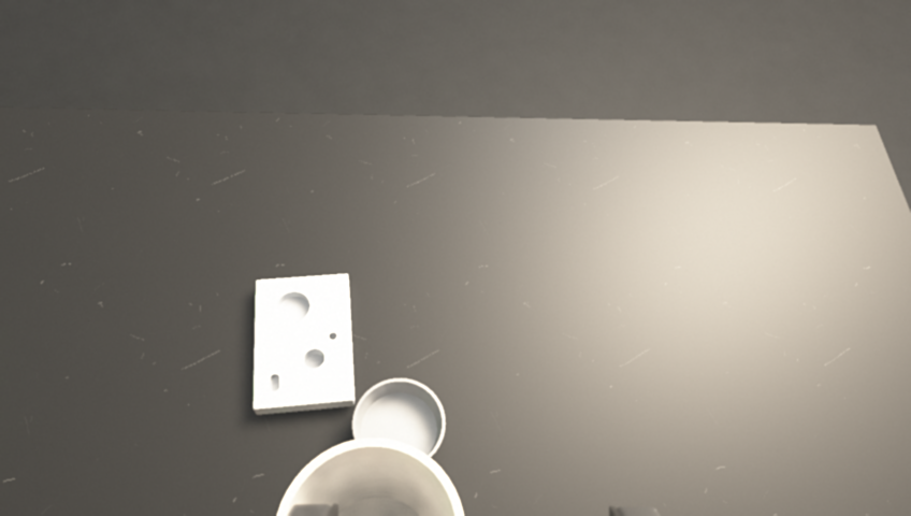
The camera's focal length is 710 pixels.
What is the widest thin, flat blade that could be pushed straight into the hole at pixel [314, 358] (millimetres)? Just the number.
14
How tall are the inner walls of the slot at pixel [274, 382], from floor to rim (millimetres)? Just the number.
7
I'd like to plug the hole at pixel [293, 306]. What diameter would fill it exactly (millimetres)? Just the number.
23
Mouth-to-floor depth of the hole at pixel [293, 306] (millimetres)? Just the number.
8
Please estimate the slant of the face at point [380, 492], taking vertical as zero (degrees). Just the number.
5
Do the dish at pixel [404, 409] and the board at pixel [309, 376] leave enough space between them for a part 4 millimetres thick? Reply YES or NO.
YES
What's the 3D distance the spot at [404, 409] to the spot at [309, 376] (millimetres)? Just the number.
66
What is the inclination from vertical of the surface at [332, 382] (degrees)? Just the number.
90
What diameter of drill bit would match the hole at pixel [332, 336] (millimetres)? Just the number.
6
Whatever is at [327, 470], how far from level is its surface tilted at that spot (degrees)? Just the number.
88
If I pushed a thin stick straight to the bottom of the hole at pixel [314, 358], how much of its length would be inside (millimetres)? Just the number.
11
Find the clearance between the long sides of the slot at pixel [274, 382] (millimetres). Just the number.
7
